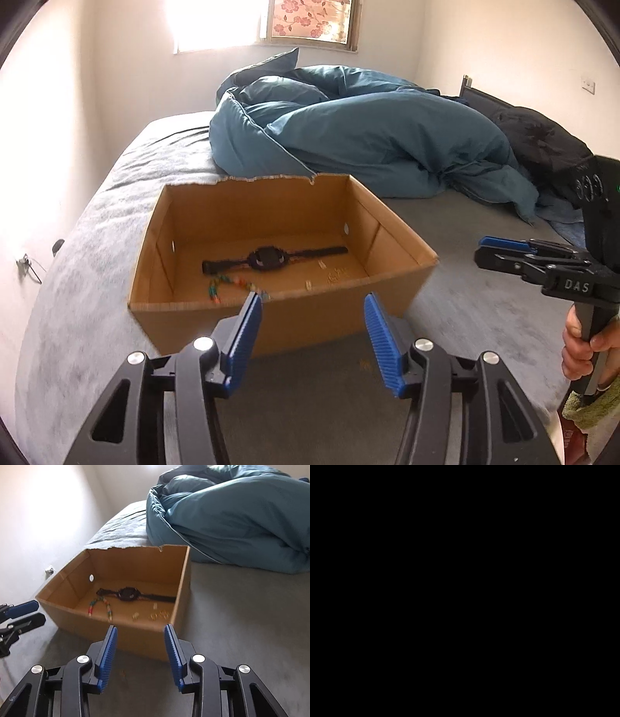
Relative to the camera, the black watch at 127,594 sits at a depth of 37.8 cm.
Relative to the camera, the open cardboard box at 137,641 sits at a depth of 21.7 cm.
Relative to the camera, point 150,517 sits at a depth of 52.3 cm.
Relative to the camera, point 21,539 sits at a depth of 85.8 cm.
